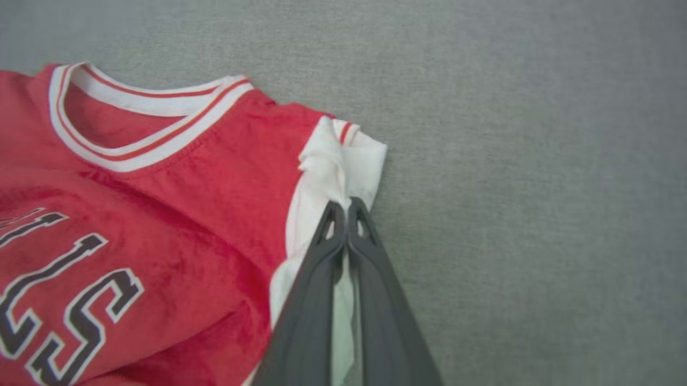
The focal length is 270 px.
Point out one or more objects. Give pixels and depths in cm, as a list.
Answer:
- garment (214,177): 15.3 cm

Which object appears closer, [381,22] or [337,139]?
[337,139]

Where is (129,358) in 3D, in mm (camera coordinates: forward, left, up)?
(118, 101, -81)

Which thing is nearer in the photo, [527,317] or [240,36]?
[527,317]

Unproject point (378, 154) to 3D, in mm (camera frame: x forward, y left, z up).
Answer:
(155, -21, 21)

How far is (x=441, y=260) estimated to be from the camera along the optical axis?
0.474 ft

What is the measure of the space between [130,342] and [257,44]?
0.20m

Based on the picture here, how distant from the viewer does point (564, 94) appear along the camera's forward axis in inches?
6.62

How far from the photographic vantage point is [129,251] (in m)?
0.14

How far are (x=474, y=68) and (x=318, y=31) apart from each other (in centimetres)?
11.5

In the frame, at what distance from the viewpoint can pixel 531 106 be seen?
166mm

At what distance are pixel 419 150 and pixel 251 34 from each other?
155mm

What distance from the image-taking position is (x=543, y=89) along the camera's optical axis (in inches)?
6.68

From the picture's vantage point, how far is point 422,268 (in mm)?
144

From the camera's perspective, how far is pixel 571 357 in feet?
0.42

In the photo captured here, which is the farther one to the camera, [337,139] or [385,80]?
[385,80]

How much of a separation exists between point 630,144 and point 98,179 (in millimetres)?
336

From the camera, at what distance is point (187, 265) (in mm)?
139
